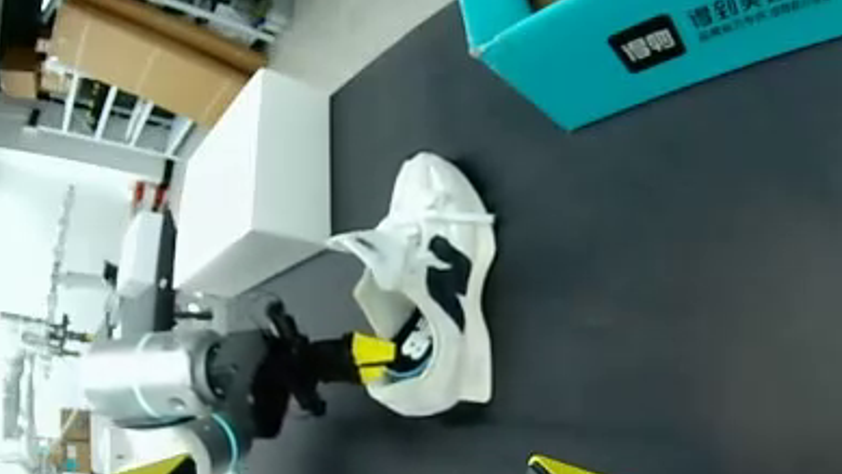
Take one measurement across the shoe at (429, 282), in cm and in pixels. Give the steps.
True size ≈ 14.1 cm
Edge pixels: (358, 302), (490, 267)
Size in the image = √((490 - 358)² + (302 - 267)²) = 137 px
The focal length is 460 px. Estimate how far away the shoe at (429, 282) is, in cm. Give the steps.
Distance from the camera = focal length · true size / size in the image = 460 · 14.1 / 137 = 47.3 cm
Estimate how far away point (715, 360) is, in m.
0.28
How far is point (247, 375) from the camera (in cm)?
40.6
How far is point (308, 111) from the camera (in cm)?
73.4
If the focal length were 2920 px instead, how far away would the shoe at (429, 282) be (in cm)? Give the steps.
Distance from the camera = focal length · true size / size in the image = 2920 · 14.1 / 137 = 300.5 cm
